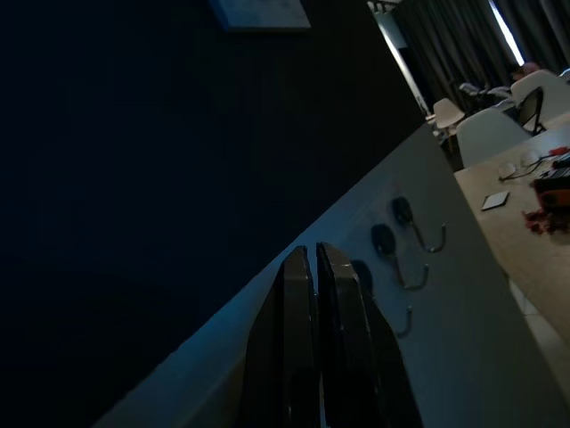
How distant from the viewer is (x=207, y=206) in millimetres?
147

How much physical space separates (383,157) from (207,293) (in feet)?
0.642

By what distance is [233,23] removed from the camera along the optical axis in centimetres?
19.2

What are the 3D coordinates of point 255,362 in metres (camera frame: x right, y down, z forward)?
(-0.006, 0.029, 0.070)

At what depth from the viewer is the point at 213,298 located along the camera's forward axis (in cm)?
13.3

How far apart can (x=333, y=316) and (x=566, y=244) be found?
2.463 feet

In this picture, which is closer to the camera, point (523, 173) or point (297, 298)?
point (297, 298)

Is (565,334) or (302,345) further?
(565,334)

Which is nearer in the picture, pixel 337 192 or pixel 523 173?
pixel 337 192

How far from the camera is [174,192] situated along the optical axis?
13.8 cm

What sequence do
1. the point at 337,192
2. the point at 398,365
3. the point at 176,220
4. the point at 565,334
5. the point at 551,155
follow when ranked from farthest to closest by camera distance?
the point at 551,155, the point at 565,334, the point at 337,192, the point at 176,220, the point at 398,365

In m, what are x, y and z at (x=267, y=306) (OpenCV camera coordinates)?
(-0.004, 0.022, 0.085)

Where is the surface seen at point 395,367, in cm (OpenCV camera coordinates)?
(2.1, 3.0, 6.8)

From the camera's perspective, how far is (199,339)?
0.124 m

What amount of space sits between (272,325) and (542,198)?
83.7cm

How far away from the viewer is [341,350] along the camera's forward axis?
7.0cm

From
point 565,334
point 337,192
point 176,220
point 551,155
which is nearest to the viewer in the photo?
point 176,220

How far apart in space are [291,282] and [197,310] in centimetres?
5.5

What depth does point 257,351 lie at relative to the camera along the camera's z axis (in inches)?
2.84

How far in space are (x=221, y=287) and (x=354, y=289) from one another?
0.222ft

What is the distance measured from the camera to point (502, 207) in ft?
2.806

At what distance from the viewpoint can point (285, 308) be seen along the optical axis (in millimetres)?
79
